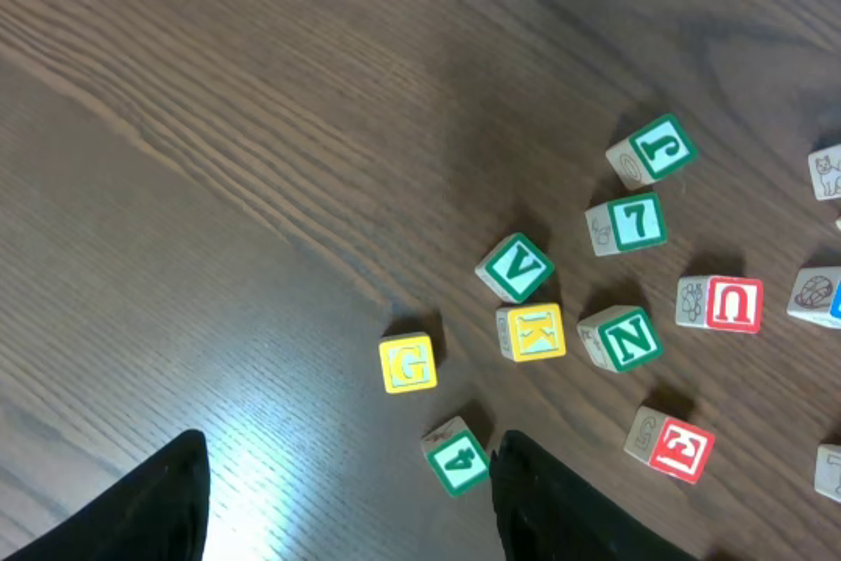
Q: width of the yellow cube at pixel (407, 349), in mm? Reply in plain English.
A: The span of the yellow cube at pixel (407, 349) from edge to edge is 31 millimeters.
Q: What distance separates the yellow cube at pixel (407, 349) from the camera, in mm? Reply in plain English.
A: From where the picture was taken, the yellow cube at pixel (407, 349) is about 294 millimeters away.
